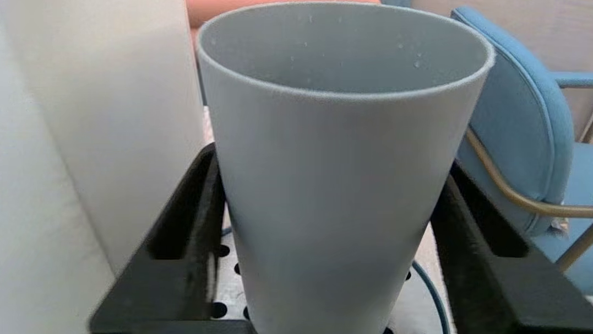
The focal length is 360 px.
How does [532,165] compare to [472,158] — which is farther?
[472,158]

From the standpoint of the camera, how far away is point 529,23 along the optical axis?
38.89 inches

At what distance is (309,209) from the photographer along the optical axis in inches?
3.40

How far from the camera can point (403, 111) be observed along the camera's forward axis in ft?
0.231

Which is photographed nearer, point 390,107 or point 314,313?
point 390,107

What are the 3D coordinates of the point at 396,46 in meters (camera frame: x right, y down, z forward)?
(0.034, -0.041, 0.123)

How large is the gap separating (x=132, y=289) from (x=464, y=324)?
80 millimetres

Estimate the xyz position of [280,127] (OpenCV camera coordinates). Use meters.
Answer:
(-0.003, -0.008, 0.075)

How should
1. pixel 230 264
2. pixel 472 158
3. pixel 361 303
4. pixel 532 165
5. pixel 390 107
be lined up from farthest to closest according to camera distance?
pixel 472 158 > pixel 532 165 > pixel 230 264 > pixel 361 303 > pixel 390 107

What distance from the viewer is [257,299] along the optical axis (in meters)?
0.125

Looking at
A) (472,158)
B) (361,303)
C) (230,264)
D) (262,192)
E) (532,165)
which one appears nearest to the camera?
(262,192)

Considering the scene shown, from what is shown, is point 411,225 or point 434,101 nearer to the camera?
point 434,101

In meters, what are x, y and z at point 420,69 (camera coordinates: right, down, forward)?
(0.041, -0.032, 0.118)

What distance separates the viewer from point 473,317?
0.283 feet

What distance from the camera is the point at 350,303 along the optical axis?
110 millimetres

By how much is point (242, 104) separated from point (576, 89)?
51.29 inches

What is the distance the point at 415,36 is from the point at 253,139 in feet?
0.231

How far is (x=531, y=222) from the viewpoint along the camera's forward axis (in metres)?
0.609

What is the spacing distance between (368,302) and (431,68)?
76 mm

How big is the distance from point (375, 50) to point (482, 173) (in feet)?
2.175

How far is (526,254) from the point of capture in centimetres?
8.7

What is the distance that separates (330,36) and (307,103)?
0.070 metres

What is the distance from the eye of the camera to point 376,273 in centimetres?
10.4
